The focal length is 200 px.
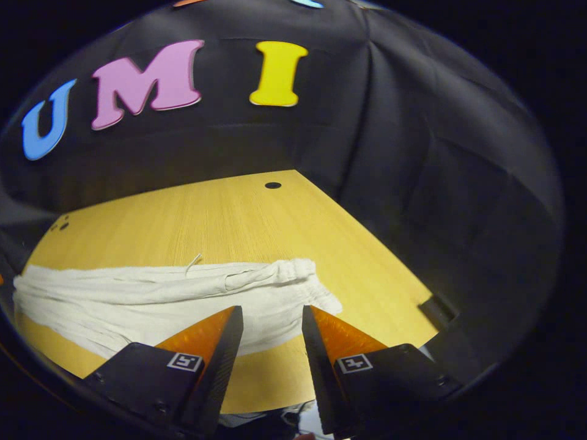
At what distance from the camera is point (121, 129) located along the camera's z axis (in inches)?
13.88

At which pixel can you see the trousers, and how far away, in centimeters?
(156, 293), 23.9 centimeters

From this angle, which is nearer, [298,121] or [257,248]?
[257,248]

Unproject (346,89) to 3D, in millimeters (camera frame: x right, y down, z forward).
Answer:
(211, -542, 550)

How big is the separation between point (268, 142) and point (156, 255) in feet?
1.77

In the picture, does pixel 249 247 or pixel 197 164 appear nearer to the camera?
pixel 249 247

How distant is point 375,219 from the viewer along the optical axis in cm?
73.9

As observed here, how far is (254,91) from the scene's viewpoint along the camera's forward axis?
1.525ft

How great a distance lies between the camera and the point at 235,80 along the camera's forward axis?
1.359 ft

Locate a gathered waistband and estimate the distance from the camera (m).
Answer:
[278,272], 0.270 m

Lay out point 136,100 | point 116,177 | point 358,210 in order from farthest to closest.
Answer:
point 358,210 > point 116,177 > point 136,100

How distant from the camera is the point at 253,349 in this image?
20.5 centimetres

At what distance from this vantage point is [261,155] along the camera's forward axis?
0.67m

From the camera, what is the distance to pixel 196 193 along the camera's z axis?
592 millimetres

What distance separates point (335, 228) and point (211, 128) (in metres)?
0.50

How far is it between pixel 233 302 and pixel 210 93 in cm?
59.8

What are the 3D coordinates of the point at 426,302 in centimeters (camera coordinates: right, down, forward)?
(24.9, 16.6, 26.7)

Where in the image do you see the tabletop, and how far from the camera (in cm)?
(223,213), 50.1 cm

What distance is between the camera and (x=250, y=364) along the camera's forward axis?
18.4 centimetres

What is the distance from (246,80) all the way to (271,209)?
1.488 feet
